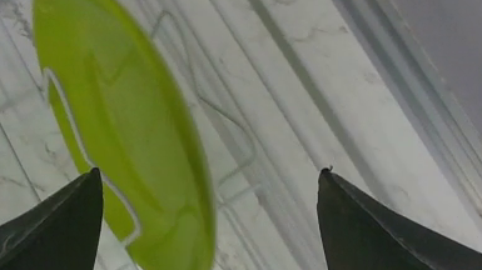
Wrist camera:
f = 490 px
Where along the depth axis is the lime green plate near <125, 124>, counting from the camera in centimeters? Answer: Estimated at 19.5cm.
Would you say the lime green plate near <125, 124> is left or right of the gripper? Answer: Going by the photo, left.
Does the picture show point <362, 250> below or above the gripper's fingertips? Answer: In the picture, point <362, 250> is below the gripper's fingertips.
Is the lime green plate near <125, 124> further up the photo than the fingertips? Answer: Yes.
